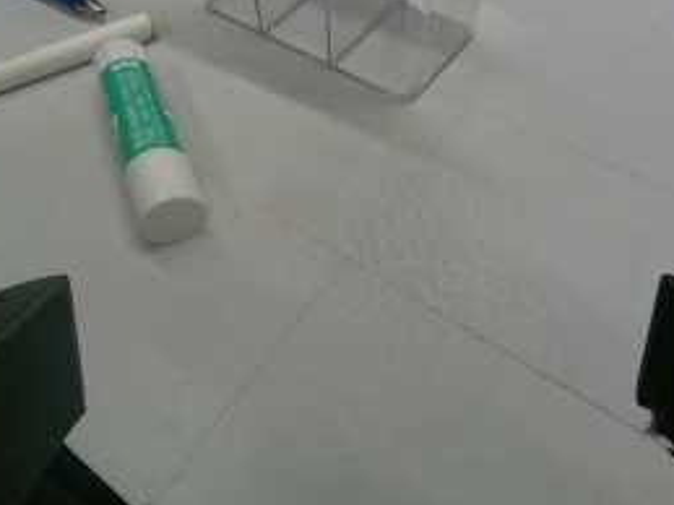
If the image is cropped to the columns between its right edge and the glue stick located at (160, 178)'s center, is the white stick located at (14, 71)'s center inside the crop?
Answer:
no
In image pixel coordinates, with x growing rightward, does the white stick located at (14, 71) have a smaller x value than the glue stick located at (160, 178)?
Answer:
yes
